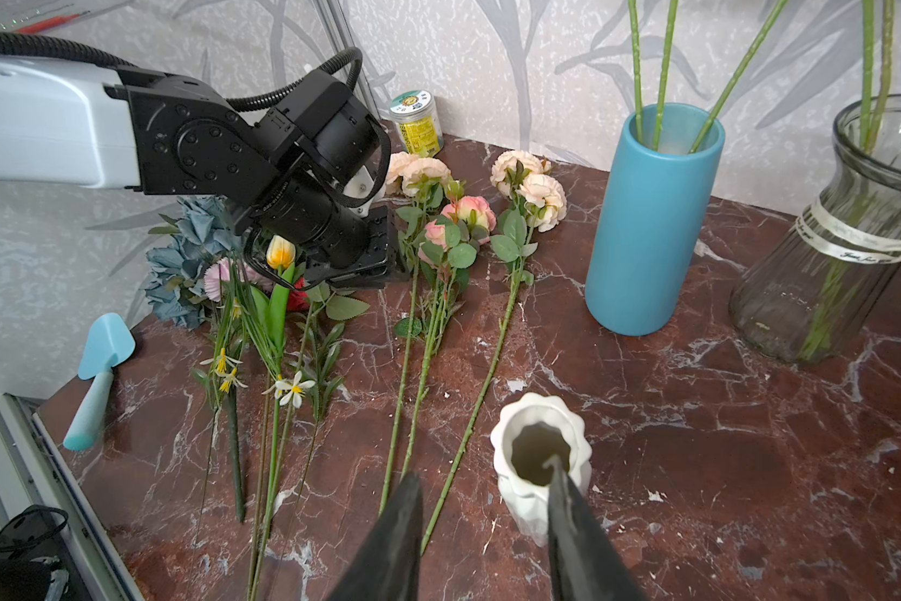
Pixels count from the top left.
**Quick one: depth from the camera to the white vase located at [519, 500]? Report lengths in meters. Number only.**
0.204

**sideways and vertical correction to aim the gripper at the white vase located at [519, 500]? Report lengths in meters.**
0.019 right, 0.106 down

